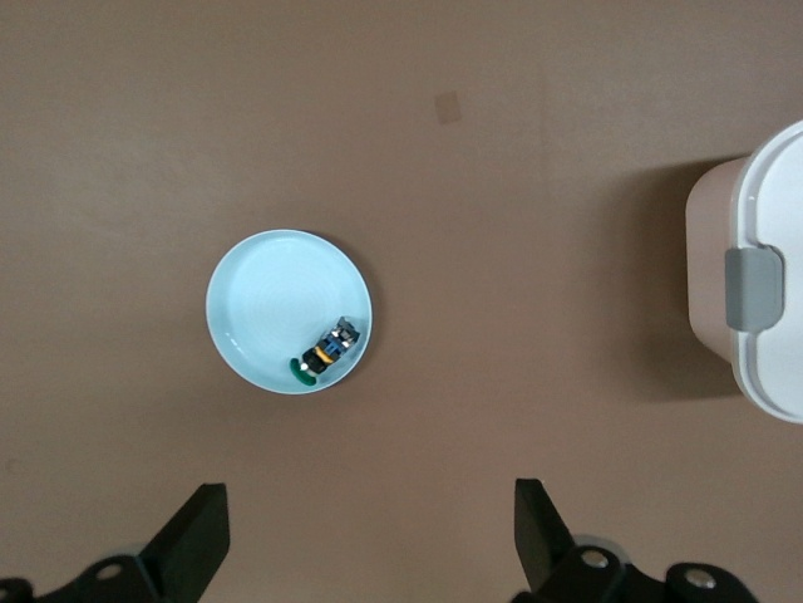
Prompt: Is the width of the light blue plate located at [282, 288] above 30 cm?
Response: No

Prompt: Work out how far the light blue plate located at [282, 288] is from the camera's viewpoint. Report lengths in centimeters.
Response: 54.4 cm

